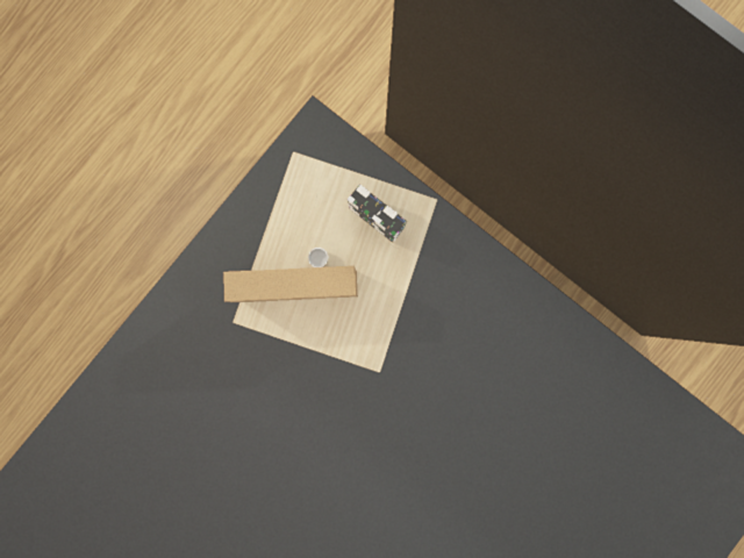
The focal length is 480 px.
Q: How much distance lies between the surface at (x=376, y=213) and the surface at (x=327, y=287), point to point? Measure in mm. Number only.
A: 157
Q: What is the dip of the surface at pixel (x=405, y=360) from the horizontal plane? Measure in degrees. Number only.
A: 0
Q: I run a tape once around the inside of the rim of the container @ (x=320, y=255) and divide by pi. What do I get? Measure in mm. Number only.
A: 34
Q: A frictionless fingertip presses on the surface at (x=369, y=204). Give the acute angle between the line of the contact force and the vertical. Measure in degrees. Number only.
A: 0
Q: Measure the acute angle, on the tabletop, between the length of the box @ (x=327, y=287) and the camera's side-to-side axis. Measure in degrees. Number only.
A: 3
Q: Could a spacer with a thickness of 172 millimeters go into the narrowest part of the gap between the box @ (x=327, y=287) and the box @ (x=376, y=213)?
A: no
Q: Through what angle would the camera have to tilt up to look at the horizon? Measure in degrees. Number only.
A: 87
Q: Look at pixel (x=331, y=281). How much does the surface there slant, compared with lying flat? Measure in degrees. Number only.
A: 0
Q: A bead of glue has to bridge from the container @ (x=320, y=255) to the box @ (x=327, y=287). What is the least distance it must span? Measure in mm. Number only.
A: 7
